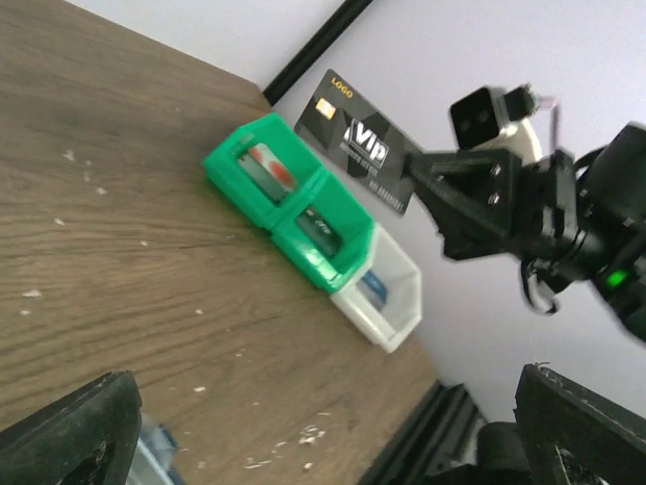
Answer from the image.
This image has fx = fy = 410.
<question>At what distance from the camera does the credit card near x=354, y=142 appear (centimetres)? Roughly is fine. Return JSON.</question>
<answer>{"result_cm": 23}</answer>
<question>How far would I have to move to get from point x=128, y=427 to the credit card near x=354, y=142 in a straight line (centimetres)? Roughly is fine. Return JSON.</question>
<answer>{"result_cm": 19}</answer>
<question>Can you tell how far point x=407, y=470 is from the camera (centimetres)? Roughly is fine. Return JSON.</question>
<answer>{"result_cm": 49}</answer>
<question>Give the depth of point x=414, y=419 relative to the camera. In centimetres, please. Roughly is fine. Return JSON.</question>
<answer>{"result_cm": 57}</answer>
